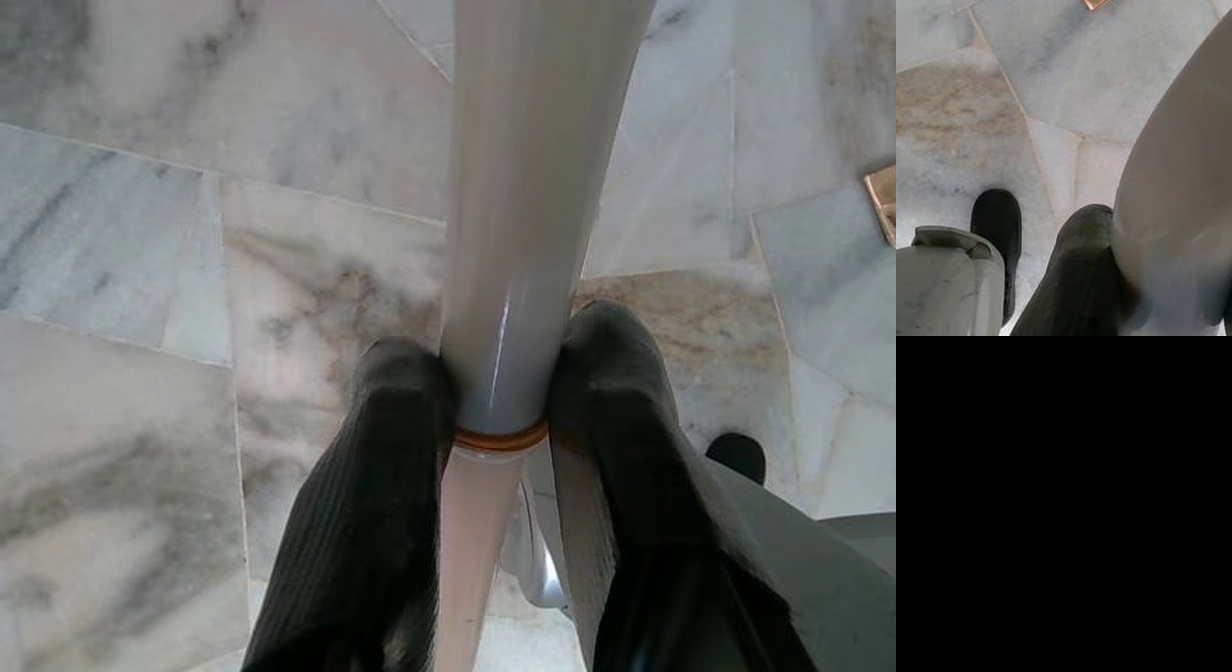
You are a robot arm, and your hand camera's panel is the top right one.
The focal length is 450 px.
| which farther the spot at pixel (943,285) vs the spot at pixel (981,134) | The spot at pixel (981,134) |
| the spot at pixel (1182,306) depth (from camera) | 3 in |
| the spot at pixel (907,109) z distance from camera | 26 in |
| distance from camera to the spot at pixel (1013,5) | 25 in |
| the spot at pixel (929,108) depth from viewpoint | 26 in |
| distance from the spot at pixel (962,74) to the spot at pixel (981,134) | 4 in |
